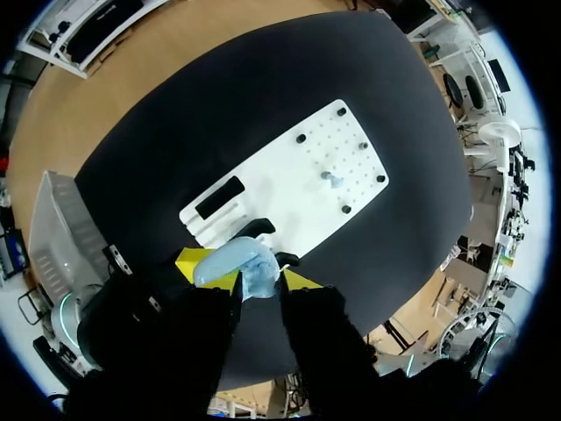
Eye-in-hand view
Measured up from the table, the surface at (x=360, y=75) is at zero centimetres.
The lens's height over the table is twenty-five centimetres.
